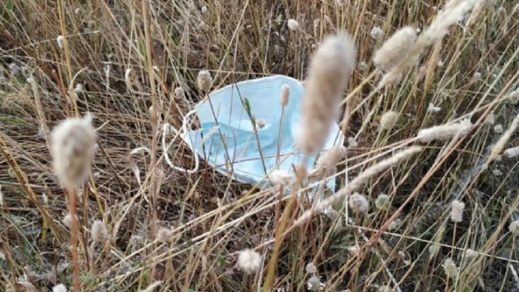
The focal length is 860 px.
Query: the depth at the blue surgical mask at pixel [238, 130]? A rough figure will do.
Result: around 868 millimeters
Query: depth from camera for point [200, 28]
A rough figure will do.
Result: around 964 millimeters
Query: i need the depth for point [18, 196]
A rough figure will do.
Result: around 772 millimeters
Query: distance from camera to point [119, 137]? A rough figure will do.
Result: around 869 millimeters
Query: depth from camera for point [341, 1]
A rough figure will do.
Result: around 768 millimeters
